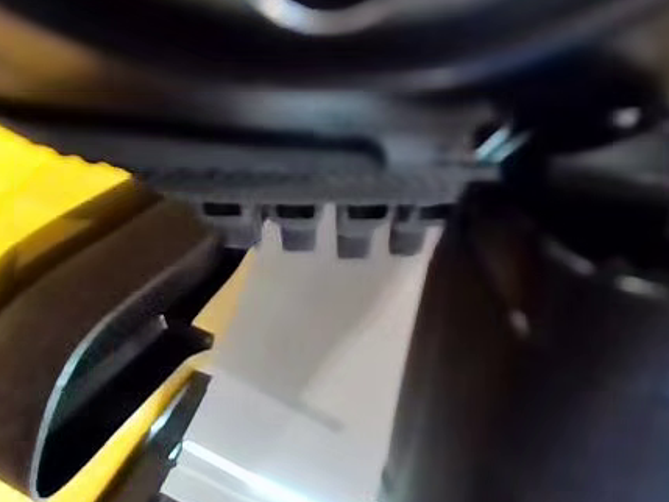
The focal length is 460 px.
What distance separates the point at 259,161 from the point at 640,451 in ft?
0.191

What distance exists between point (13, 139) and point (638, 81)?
0.151 m

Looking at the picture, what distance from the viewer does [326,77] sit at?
52mm

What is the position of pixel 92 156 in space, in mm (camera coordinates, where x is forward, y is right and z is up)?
(69, -35, 13)

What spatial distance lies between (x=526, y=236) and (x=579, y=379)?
0.051 feet

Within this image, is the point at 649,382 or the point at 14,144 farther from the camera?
the point at 14,144

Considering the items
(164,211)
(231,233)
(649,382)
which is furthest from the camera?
(164,211)

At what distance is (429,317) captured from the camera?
0.201ft

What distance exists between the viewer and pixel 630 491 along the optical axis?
4.7cm

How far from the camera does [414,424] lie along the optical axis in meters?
0.062

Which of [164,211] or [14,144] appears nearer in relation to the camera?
[14,144]

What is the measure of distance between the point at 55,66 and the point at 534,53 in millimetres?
50

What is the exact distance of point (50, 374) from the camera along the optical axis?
0.160m

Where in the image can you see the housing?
(78, 345)

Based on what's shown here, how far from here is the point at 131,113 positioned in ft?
0.190

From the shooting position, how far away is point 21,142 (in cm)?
13.9

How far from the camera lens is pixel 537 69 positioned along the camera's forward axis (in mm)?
51

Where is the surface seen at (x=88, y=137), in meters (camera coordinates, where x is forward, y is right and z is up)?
(0.064, -0.033, 0.015)
